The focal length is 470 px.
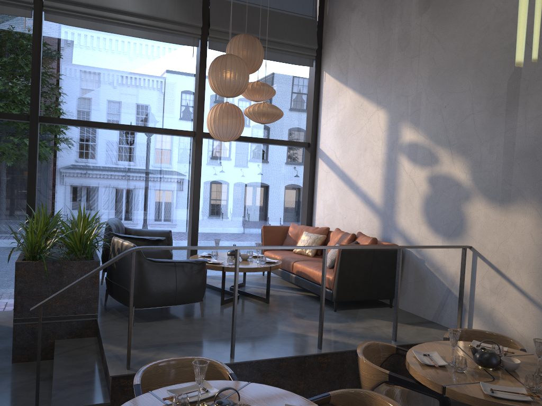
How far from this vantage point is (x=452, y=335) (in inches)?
120

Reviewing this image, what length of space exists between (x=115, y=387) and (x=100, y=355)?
88cm

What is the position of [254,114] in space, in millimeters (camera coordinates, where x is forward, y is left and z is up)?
(5383, 185, 1011)

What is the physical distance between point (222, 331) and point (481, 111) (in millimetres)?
3158

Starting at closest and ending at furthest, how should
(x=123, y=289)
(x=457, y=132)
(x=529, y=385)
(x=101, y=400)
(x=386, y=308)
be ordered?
1. (x=529, y=385)
2. (x=101, y=400)
3. (x=123, y=289)
4. (x=457, y=132)
5. (x=386, y=308)

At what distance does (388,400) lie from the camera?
249 centimetres

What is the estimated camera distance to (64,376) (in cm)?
350

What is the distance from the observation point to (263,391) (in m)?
2.52

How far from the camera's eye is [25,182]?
19.3 feet

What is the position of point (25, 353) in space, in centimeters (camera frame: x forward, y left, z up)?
(417, 218, -134)

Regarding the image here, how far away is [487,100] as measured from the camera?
14.3 ft

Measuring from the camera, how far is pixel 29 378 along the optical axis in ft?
12.6

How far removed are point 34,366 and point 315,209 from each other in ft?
14.4

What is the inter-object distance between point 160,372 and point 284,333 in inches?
63.5

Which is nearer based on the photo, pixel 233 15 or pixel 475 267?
pixel 475 267

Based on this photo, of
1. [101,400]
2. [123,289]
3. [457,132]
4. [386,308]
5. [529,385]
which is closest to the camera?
[529,385]

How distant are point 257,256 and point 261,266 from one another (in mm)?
296

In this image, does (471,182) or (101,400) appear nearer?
(101,400)

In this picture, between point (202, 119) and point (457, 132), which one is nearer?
point (457, 132)

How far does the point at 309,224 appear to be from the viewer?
733 centimetres

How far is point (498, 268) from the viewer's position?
4191mm

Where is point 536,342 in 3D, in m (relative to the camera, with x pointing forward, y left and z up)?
(2.94, -1.66, -0.87)

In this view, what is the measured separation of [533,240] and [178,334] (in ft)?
10.1
